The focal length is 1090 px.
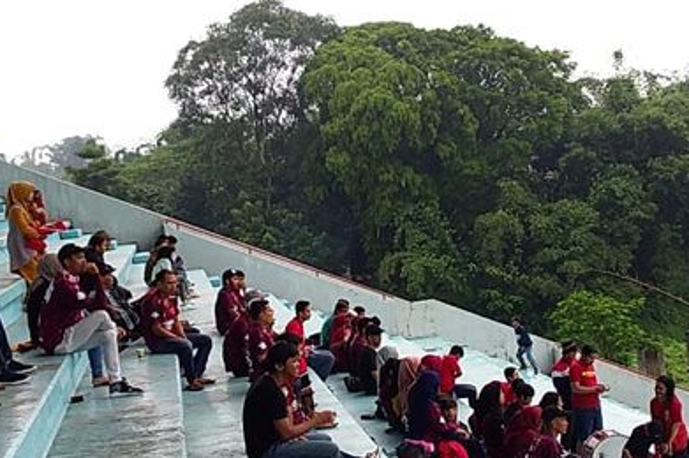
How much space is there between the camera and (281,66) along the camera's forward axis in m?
30.9

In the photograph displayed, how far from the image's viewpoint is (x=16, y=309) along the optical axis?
9.03 meters

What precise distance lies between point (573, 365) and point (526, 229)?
18649mm

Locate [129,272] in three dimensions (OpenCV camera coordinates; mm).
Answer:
(-3071, 620, 15591)

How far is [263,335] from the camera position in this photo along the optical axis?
8626 mm

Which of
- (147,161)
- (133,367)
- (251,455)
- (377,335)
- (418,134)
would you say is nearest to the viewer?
(251,455)

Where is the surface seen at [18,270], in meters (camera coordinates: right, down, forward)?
(-2.53, 0.32, 8.48)

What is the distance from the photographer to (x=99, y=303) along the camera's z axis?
7.19 m

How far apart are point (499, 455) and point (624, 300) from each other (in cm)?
2153

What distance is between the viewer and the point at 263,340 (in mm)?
8585

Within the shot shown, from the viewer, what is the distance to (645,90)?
3496 cm

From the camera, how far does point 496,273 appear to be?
28411mm

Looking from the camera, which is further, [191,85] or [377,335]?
[191,85]

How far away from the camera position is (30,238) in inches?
326

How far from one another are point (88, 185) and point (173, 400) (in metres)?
22.2

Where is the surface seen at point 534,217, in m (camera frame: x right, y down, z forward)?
(5.18, -0.31, 29.54)

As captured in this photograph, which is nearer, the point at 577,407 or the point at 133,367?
the point at 133,367

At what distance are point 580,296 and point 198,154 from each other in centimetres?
1173

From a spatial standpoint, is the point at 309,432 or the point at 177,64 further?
the point at 177,64

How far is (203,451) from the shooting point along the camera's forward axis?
6.62 metres

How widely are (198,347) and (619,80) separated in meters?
27.9

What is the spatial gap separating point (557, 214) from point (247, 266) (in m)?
12.7

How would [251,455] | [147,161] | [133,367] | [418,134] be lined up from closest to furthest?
[251,455] → [133,367] → [418,134] → [147,161]
